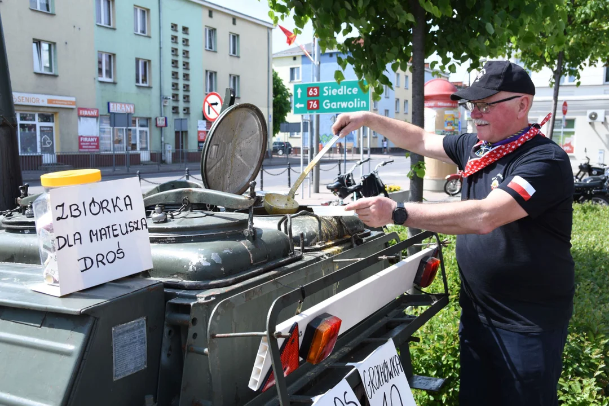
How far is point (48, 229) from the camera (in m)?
1.90
